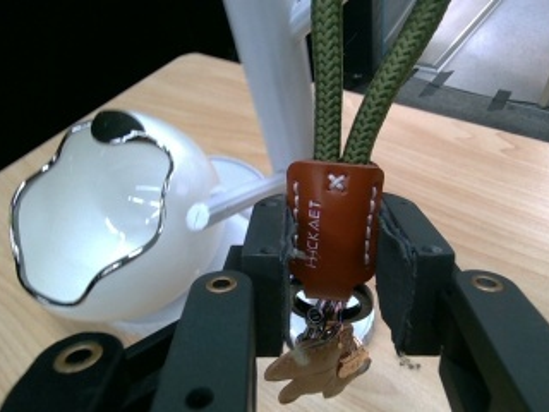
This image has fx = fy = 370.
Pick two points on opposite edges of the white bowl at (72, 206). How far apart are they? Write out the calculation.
Physical size ≈ 12.2 cm
Edge pixels: (45, 304), (189, 139)
Size in the image = √((189 − 45)² + (304 − 139)²) = 219 px
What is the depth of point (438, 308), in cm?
7.5
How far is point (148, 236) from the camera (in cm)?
28.5
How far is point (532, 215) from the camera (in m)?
0.270
